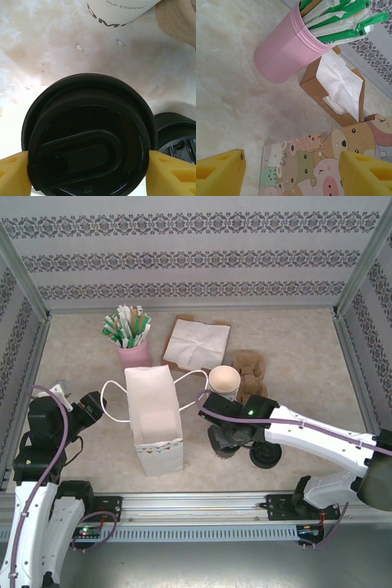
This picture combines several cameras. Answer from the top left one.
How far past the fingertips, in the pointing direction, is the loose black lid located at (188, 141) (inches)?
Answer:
2.7 in.
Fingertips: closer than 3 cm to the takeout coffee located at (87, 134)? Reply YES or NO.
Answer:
YES.
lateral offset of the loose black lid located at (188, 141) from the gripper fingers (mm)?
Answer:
Right: 110 mm.
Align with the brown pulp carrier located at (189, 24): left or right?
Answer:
Right.
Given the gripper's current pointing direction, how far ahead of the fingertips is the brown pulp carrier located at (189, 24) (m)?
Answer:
0.072 m.
